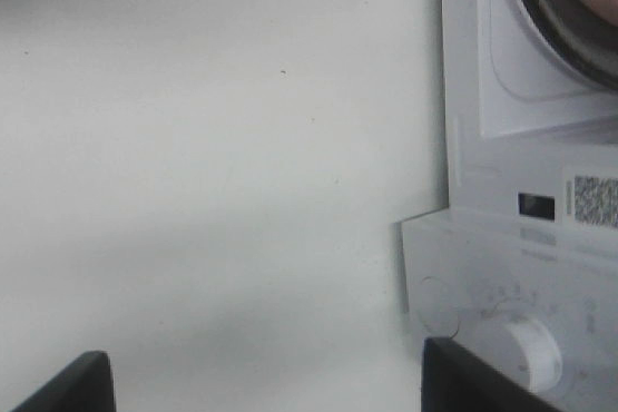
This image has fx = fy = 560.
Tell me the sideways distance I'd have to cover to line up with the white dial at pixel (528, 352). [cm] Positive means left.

-11.5

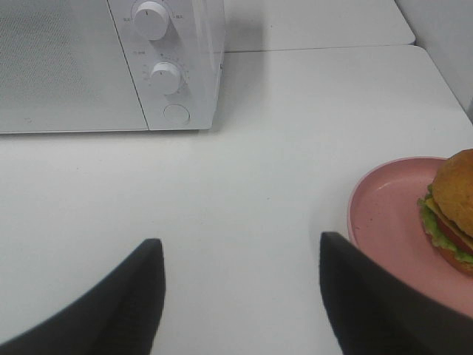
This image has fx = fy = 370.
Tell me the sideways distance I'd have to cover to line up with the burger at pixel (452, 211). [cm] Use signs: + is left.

-20.1

